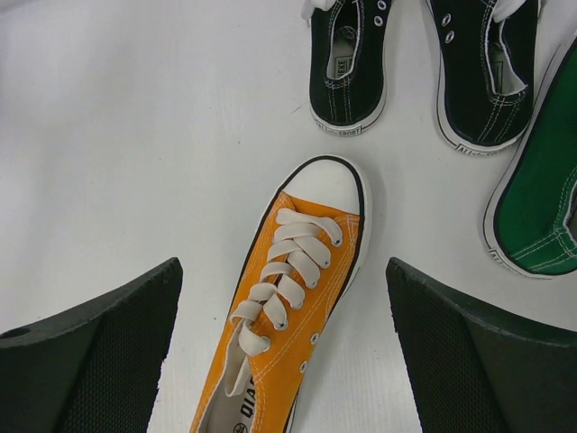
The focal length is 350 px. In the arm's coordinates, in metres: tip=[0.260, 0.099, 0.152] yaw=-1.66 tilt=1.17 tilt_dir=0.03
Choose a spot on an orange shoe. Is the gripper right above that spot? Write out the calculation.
Orange shoe: pixel (309, 245)
Spot straight below the gripper: (320, 286)
Gap right in the image ≈ -0.005 m
Gap up in the image ≈ 0.028 m
Image right, in the arm's axes = (cos(yaw), sin(yaw)) = (cos(-1.66), sin(-1.66)) = (-0.089, -0.996)
Image up, in the arm's axes = (-sin(yaw), cos(yaw)) = (0.996, -0.089)
Move = gap right × image right + gap up × image up = -0.005 × (-0.089, -0.996) + 0.028 × (0.996, -0.089) = (0.028, 0.002) m
Target = tip + move = (0.260, 0.099) + (0.028, 0.002) = (0.288, 0.101) m
Length of the move = √(0.028² + 0.002²) = 0.028 m
Lined up (within 0.02 m)? 0.028 ≥ 0.02, so no
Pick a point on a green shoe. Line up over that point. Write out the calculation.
Green shoe: pixel (529, 225)
Spot straight below the gripper: (320, 286)
Gap right in the image ≈ 0.128 m
Gap up in the image ≈ 0.032 m
Image right, in the arm's axes = (cos(yaw), sin(yaw)) = (cos(-1.66), sin(-1.66)) = (-0.089, -0.996)
Image up, in the arm's axes = (-sin(yaw), cos(yaw)) = (0.996, -0.089)
Move = gap right × image right + gap up × image up = 0.128 × (-0.089, -0.996) + 0.032 × (0.996, -0.089) = (0.020, -0.130) m
Target = tip + move = (0.260, 0.099) + (0.020, -0.130) = (0.280, -0.031) m
Length of the move = √(0.020² + (-0.130)²) = 0.132 m
Already lined up (within 0.02 m)? 0.132 ≥ 0.02, so no
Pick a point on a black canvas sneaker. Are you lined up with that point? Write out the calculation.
Black canvas sneaker: pixel (347, 63)
Spot straight below the gripper: (320, 286)
Gap right in the image ≈ 0.028 m
Gap up in the image ≈ 0.160 m
Image right, in the arm's axes = (cos(yaw), sin(yaw)) = (cos(-1.66), sin(-1.66)) = (-0.089, -0.996)
Image up, in the arm's axes = (-sin(yaw), cos(yaw)) = (0.996, -0.089)
Move = gap right × image right + gap up × image up = 0.028 × (-0.089, -0.996) + 0.160 × (0.996, -0.089) = (0.157, -0.042) m
Target = tip + move = (0.260, 0.099) + (0.157, -0.042) = (0.417, 0.057) m
Length of the move = √(0.157² + (-0.042)²) = 0.163 m
Lined up (within 0.02 m)? 0.163 ≥ 0.02, so no
